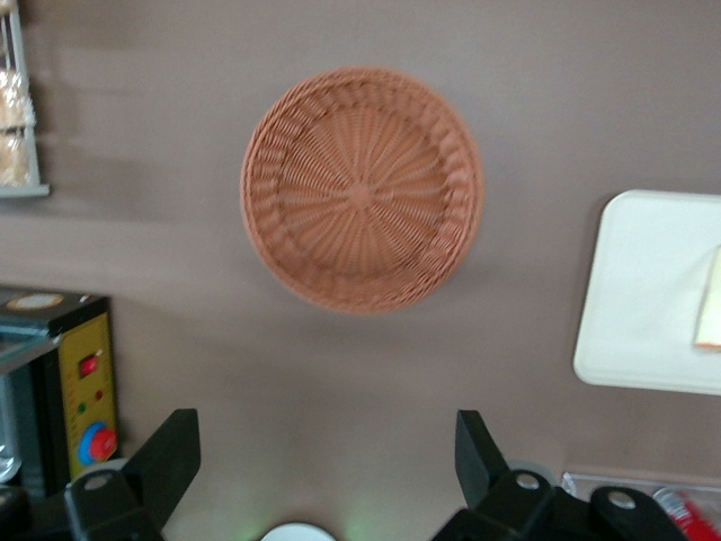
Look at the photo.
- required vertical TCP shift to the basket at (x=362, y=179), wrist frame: up 4 inches
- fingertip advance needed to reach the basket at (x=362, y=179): 17 inches
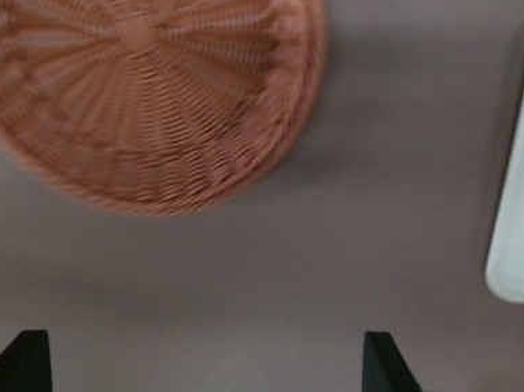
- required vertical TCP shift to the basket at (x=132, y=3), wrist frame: up 5 inches
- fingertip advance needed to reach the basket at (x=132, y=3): 11 inches
